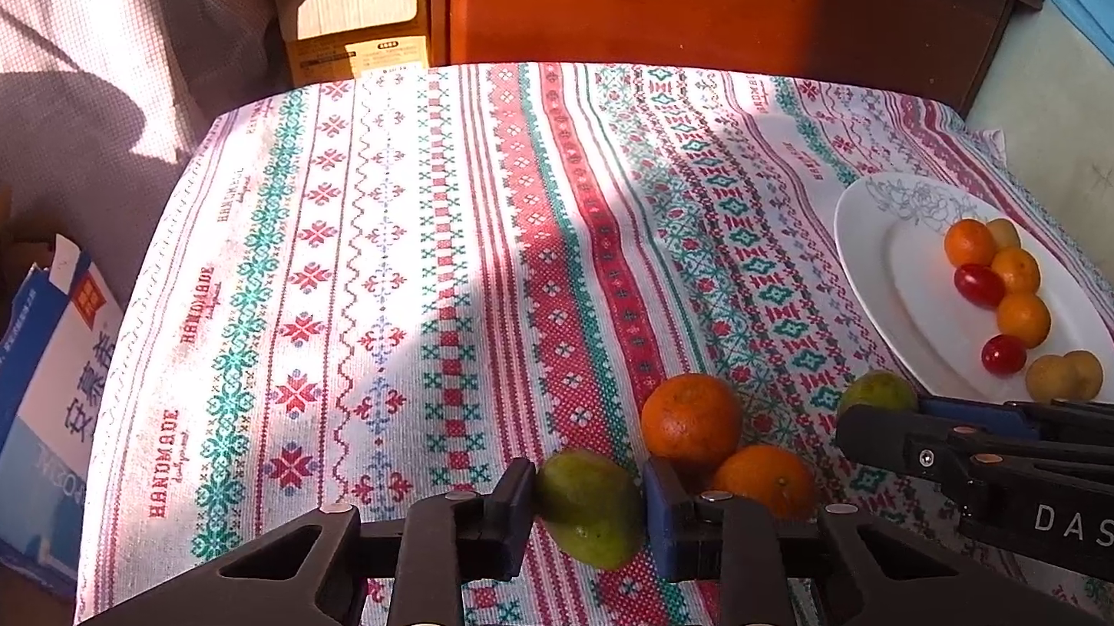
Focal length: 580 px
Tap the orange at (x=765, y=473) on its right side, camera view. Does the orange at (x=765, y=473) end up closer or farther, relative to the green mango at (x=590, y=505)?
Closer

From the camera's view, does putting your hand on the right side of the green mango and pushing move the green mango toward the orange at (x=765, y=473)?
No

